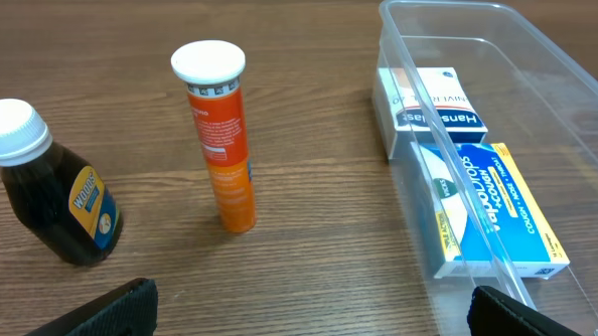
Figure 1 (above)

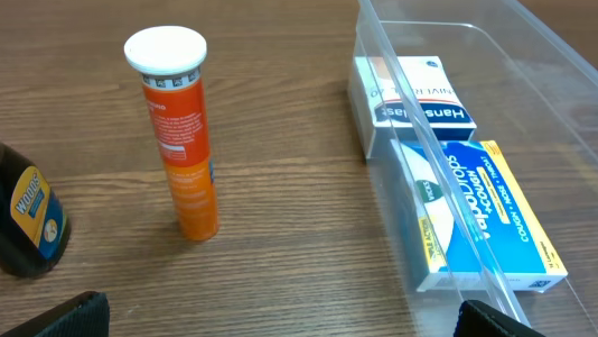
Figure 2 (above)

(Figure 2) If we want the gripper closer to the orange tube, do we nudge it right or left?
left

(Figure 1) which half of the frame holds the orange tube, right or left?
left

